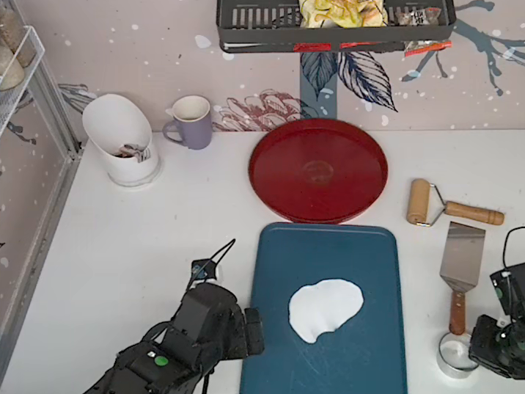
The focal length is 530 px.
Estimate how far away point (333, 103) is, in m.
1.234
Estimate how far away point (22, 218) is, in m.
1.144
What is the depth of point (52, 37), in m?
1.081
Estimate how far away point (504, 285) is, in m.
0.731
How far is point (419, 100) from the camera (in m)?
1.230
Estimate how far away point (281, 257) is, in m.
1.028
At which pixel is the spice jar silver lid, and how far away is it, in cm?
(10, 30), 86.9 cm
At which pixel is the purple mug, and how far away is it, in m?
(191, 125), 1.164 m
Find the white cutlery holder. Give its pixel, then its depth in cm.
(119, 125), 109.9 cm
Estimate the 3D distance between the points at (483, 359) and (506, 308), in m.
0.105
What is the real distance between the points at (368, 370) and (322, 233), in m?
0.290
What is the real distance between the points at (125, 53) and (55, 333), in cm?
56.9
